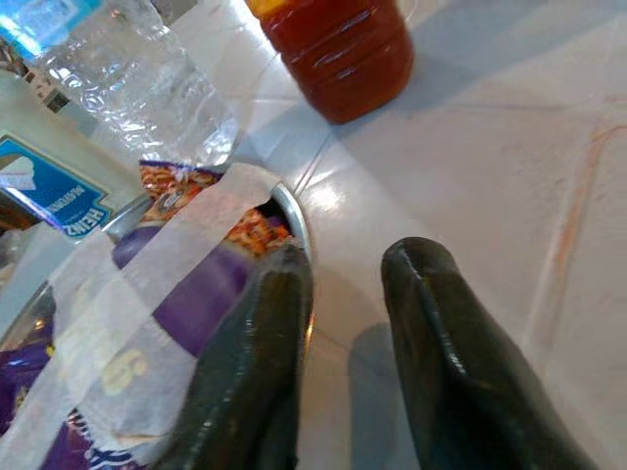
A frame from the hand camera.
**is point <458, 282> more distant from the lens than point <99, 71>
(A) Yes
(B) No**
(B) No

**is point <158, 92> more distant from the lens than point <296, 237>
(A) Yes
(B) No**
(A) Yes

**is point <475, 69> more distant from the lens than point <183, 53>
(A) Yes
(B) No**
(B) No

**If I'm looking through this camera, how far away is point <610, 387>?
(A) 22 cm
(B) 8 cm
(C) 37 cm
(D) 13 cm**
(B) 8 cm

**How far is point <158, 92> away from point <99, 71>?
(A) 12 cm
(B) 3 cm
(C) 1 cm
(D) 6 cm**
(B) 3 cm

